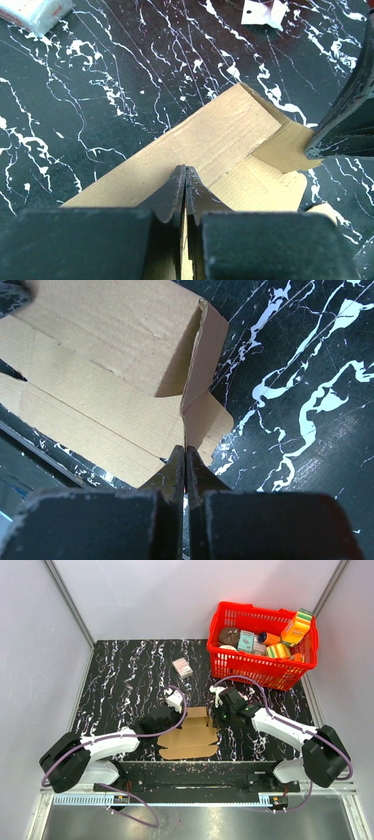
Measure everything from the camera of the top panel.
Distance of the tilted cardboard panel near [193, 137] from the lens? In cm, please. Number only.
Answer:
16.1
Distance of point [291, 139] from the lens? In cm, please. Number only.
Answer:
20.2
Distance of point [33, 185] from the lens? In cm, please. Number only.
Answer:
22.4
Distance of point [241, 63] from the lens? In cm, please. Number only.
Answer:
30.4
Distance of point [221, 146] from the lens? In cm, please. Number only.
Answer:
15.9
